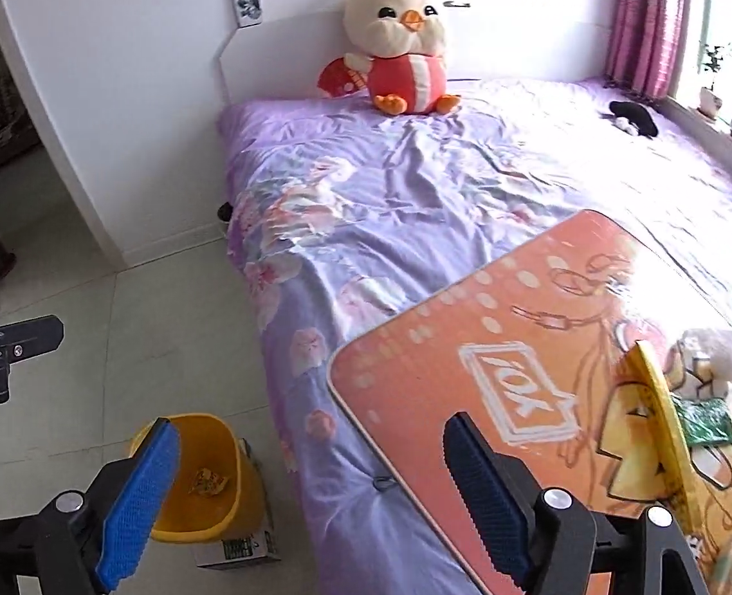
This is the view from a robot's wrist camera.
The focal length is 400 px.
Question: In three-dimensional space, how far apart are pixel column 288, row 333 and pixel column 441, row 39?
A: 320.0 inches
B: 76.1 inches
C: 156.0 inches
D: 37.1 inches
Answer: D: 37.1 inches

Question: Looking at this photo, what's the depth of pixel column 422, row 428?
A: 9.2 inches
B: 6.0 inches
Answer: A: 9.2 inches

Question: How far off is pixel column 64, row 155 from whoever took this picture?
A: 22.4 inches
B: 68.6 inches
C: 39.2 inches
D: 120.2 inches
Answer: C: 39.2 inches

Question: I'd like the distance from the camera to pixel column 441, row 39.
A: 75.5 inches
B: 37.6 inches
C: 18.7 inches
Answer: B: 37.6 inches

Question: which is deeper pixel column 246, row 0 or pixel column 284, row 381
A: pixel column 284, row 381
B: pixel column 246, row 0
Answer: B: pixel column 246, row 0

